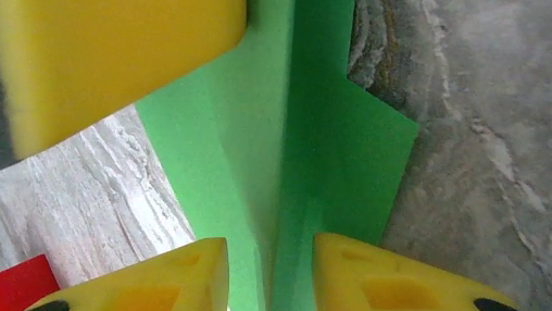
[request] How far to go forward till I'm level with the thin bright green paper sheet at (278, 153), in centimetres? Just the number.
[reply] 0.9
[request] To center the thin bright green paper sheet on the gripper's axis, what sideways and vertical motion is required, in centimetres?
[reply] right: 0.2; up: 2.1
